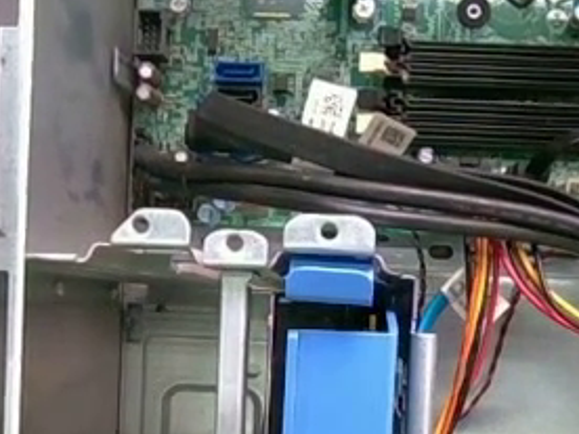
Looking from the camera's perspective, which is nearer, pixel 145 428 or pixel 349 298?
pixel 349 298

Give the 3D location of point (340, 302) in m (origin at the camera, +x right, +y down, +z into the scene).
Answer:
(0.010, 0.016, 0.155)

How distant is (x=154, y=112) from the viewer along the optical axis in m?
0.310

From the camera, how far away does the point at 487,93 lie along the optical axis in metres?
0.300

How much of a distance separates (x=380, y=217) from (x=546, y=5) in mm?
127

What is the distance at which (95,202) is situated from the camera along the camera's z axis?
26.7 cm

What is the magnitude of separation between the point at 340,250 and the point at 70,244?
0.110 metres

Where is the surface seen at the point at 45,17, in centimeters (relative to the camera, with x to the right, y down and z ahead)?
(-6.3, -5.1, 22.7)

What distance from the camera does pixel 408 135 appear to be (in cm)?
24.3

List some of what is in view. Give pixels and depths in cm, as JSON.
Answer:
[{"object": "green motherboard", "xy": [485, 15], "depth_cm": 30.5}, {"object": "disk", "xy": [340, 393], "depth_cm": 15.5}]

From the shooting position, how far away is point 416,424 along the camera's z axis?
0.538 feet

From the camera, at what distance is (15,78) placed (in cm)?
15.8

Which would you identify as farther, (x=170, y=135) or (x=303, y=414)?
(x=170, y=135)

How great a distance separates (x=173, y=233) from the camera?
0.528 ft

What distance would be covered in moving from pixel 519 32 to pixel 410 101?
0.047m

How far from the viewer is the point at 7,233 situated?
15.5cm

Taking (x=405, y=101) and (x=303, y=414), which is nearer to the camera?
(x=303, y=414)

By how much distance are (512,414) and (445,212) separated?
113 mm
